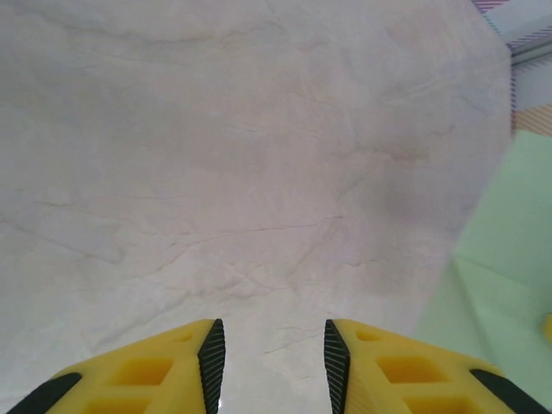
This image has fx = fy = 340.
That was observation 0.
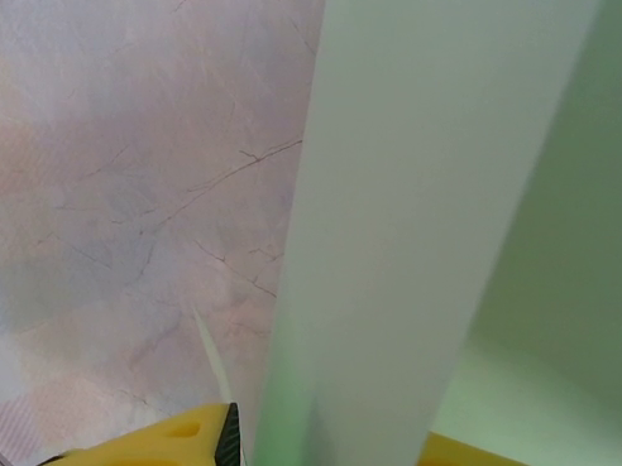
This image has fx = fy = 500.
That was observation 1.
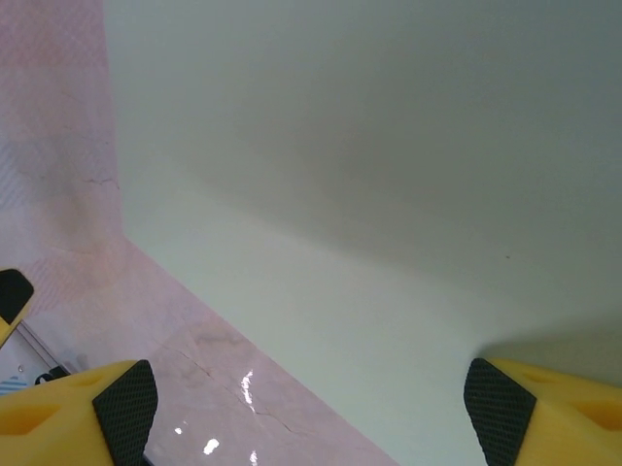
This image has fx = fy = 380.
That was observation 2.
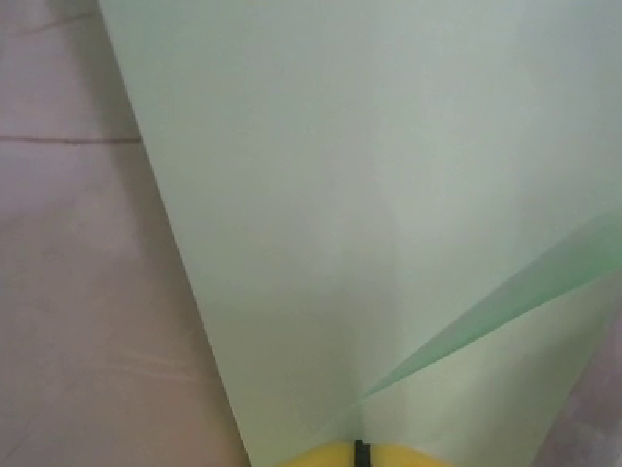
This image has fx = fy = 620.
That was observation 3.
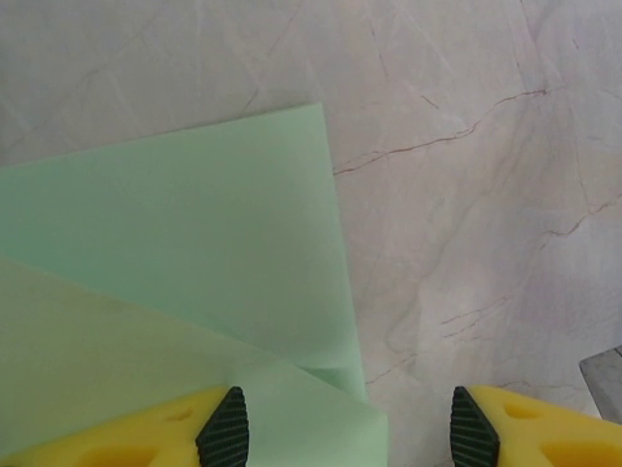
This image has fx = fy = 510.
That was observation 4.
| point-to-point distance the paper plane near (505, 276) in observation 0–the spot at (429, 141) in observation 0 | 26.5 cm |
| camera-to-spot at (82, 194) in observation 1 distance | 22.0 cm |
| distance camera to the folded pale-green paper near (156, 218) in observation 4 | 8.1 cm |
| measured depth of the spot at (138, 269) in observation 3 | 6.7 cm |
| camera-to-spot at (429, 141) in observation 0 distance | 45.4 cm |
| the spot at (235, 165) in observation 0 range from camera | 26.4 cm |
